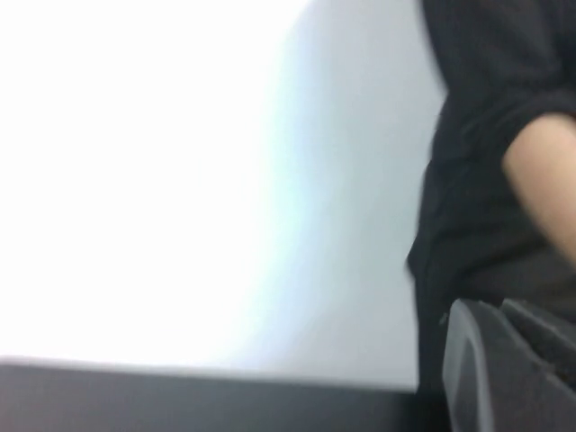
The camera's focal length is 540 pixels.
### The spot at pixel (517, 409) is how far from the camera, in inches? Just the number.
2.6

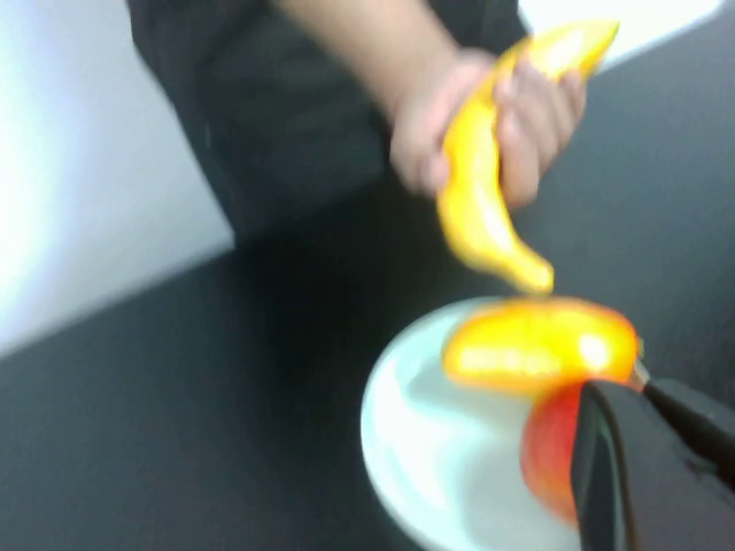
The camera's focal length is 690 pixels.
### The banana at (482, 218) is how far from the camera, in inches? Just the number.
14.4

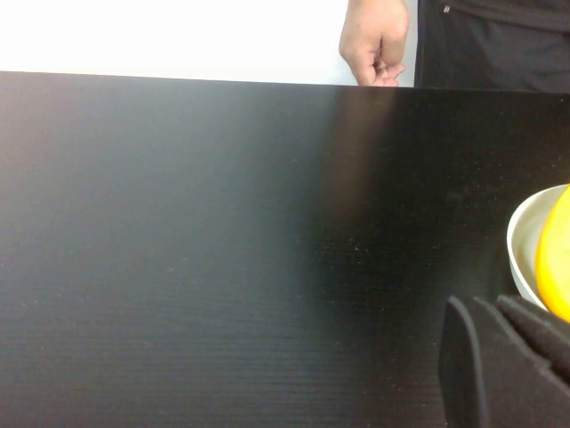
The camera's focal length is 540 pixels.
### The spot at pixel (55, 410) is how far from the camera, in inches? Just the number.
11.7

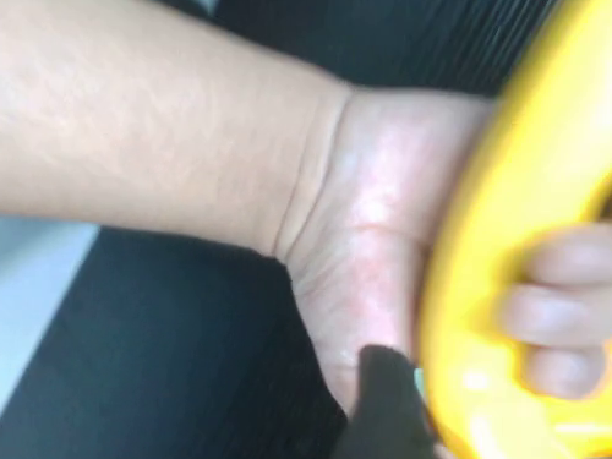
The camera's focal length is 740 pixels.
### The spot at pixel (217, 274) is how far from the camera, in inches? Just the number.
17.5

